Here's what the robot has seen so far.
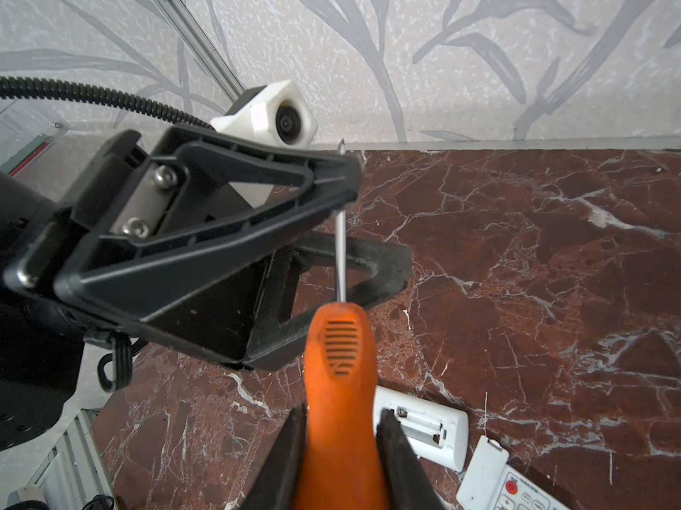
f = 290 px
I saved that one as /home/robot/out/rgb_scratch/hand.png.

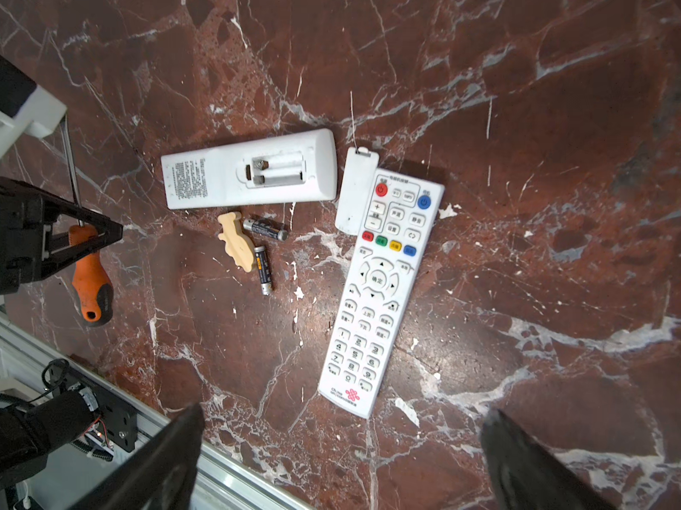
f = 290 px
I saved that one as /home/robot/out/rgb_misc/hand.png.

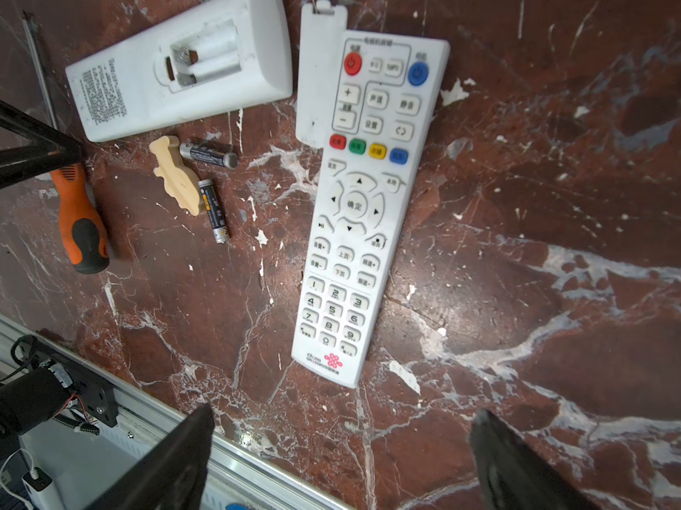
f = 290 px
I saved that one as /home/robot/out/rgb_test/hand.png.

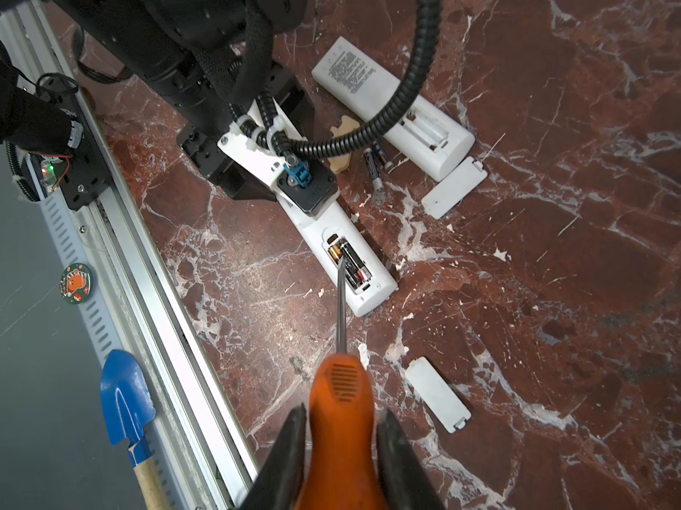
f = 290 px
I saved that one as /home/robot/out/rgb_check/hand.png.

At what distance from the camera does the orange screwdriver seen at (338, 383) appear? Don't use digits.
Four inches.
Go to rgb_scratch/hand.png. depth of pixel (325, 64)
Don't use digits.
Twenty-one inches.
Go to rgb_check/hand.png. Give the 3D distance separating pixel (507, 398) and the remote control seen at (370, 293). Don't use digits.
Six inches.
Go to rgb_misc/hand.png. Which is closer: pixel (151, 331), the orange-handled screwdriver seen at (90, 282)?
The orange-handled screwdriver seen at (90, 282).
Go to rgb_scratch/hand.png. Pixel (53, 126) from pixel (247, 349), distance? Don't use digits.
Twenty-one inches.
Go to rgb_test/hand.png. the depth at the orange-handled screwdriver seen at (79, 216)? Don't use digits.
Ten inches.
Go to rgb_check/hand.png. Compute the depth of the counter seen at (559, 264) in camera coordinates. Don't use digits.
Ten inches.
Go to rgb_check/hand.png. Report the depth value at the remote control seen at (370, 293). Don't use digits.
Eleven inches.
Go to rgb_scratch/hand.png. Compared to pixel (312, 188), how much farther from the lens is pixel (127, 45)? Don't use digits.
Nineteen inches.
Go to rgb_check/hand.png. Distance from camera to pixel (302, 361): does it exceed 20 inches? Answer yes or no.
No.
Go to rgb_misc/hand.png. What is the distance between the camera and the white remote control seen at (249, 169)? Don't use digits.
Ten inches.
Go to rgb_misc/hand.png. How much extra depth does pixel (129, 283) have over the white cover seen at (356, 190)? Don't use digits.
Five inches.
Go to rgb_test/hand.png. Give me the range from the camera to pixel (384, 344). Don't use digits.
Eight inches.
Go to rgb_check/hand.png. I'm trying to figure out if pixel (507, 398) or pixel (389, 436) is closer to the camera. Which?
Pixel (389, 436).
